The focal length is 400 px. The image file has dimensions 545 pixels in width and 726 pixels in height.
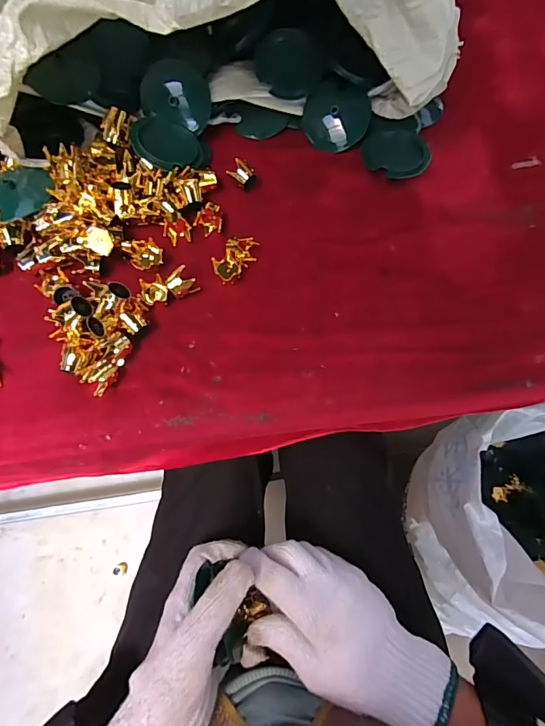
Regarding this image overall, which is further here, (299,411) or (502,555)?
(502,555)

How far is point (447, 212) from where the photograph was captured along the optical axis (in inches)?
16.90

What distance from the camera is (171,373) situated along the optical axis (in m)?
0.365

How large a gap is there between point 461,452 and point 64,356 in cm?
47.1

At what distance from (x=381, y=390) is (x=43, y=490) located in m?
0.978

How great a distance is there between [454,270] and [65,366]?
1.242ft

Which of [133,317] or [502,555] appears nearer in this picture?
[133,317]

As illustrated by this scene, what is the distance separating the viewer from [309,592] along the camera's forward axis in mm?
321

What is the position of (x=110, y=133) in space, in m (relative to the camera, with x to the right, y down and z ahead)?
(-0.174, -0.248, 0.434)

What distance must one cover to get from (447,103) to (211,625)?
59.5cm

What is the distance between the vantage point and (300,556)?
1.152ft

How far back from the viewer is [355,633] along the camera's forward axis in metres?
0.305

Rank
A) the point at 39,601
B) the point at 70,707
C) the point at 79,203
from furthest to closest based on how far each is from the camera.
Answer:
the point at 39,601 → the point at 79,203 → the point at 70,707

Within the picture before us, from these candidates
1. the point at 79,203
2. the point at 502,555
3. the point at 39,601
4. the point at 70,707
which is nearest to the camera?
the point at 70,707

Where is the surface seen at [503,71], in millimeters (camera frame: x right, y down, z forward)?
(289, -366, 505)

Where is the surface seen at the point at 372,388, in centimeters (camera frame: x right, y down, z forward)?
(9.0, 2.3, 36.2)

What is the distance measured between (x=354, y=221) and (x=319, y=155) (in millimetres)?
96

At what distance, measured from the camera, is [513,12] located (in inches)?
21.21

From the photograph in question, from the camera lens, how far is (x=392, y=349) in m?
0.363

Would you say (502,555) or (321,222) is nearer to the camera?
(321,222)

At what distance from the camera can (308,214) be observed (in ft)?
1.401

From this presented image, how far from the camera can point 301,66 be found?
46.2 centimetres

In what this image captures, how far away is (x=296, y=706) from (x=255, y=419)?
23.0cm
